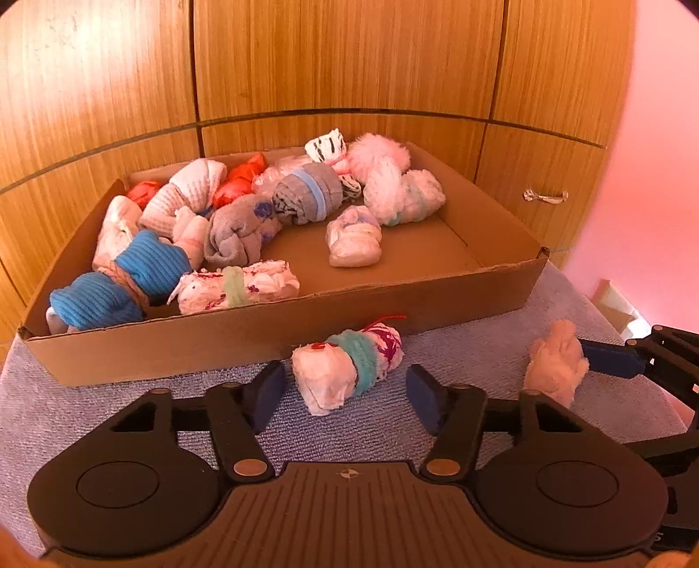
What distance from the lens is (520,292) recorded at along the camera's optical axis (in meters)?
0.179

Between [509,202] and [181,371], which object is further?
[509,202]

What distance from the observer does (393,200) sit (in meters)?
0.237

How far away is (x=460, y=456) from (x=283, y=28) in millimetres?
325

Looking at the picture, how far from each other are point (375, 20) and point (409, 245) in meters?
0.228

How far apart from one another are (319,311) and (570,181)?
20.32 inches

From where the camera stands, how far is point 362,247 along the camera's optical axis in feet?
0.686

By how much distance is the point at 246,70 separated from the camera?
236 millimetres

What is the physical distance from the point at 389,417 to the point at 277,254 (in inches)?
5.31

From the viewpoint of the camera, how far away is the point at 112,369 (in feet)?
0.418

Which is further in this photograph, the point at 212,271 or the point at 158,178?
the point at 158,178

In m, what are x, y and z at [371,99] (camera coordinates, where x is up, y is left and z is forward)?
(0.192, -0.023, 0.289)

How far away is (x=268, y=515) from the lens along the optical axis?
1.74 inches

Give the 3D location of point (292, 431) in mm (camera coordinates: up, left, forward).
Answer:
(-65, 26, 136)

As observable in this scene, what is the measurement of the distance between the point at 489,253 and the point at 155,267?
219 mm

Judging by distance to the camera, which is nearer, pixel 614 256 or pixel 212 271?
pixel 212 271

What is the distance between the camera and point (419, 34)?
25.1cm

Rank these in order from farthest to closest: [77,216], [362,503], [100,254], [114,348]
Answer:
[77,216] → [100,254] → [114,348] → [362,503]

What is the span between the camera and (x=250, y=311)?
0.417 ft

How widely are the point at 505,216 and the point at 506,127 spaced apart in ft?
0.743

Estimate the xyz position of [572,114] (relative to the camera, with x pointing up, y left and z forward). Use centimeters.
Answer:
(25.6, -32.9, 34.0)

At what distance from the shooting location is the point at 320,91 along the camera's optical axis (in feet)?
0.888

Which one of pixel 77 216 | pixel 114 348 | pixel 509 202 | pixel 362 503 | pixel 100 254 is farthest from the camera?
pixel 509 202
